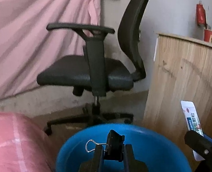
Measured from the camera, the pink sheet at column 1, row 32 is 31 inches away.
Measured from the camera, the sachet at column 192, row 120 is 6 inches away.
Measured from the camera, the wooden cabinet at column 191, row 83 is 21 inches away.
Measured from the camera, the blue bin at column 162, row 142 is 13 inches away.
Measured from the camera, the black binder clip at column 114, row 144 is 5 inches away.
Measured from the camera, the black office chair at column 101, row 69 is 21 inches away.
